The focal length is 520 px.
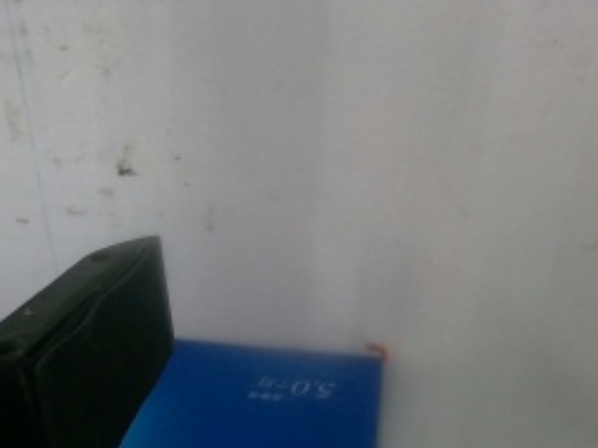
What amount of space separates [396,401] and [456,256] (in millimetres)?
78

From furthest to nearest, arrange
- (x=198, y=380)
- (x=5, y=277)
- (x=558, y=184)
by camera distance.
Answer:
(x=5, y=277) > (x=198, y=380) > (x=558, y=184)

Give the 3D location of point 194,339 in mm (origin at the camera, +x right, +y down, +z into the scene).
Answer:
(-49, 55, 247)

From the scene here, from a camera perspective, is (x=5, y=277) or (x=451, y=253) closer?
(x=451, y=253)

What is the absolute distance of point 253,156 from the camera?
214mm

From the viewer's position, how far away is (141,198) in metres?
0.23

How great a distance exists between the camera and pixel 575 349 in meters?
0.21

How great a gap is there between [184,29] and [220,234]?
8.3 centimetres

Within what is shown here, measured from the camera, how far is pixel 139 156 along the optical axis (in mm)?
223

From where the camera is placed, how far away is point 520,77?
0.609 ft

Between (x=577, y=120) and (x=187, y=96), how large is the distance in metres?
0.15

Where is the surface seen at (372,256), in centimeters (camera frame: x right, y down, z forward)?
(3.2, 1.4, 21.8)

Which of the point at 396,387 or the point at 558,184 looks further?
the point at 396,387

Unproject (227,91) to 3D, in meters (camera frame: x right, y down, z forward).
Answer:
(-0.027, -0.052, 0.208)

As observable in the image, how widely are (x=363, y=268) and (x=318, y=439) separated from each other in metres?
0.07

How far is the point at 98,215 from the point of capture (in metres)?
0.24

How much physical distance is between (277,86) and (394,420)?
161 millimetres

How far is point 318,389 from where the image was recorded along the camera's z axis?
8.15 inches

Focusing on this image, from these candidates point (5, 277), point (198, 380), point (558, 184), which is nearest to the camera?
point (558, 184)

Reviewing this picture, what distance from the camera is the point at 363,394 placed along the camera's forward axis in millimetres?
204

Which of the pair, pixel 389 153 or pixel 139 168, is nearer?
pixel 389 153

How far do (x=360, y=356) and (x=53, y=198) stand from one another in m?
0.15

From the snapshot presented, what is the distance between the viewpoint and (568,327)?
0.21 metres
